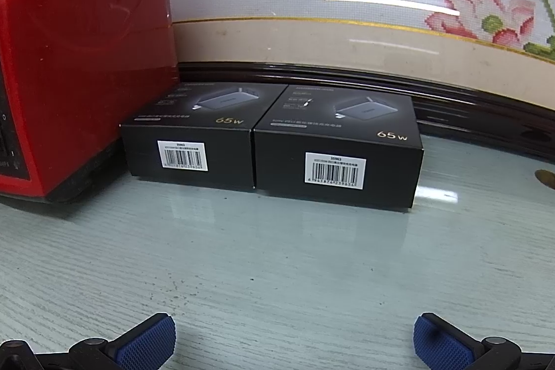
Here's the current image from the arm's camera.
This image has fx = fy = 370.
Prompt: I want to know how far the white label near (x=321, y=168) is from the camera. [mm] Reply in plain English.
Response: The white label near (x=321, y=168) has a depth from the camera of 223 millimetres.

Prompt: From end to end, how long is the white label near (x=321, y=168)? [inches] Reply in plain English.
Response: Based on the photo, the length of the white label near (x=321, y=168) is estimated at 1.4 inches.

